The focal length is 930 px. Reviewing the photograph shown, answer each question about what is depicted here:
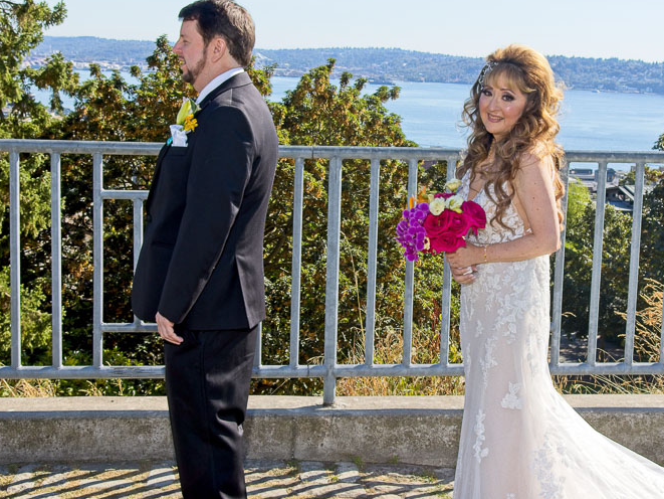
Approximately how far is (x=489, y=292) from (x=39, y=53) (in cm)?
2410

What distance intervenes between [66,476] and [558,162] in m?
2.52

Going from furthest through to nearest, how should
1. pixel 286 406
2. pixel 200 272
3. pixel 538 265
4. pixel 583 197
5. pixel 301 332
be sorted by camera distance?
pixel 583 197, pixel 301 332, pixel 286 406, pixel 538 265, pixel 200 272

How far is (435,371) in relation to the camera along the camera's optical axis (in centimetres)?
451

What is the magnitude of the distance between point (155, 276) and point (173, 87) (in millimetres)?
18575

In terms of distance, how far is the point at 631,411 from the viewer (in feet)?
14.7

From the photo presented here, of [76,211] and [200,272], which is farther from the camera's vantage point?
[76,211]

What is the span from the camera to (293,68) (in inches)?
955

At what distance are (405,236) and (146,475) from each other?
173 cm

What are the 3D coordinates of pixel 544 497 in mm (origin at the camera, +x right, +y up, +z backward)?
(776, -902, -3370)

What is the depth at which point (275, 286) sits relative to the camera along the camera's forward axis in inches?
738

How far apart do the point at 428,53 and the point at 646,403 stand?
34758 millimetres

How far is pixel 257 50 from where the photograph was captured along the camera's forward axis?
24418 mm

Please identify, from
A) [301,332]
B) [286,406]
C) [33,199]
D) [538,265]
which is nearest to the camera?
[538,265]

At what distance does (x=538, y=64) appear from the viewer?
3223mm

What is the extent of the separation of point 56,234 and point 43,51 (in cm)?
2283

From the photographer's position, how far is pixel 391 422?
4397mm

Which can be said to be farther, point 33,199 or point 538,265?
point 33,199

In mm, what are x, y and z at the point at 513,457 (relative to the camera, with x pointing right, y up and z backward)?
(674, -769, -3430)

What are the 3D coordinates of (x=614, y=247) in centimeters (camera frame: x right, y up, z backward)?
(850, 4, -2756)

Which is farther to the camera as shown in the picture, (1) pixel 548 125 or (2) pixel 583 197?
(2) pixel 583 197

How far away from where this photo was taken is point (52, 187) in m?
4.13

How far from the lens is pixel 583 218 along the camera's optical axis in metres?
33.0
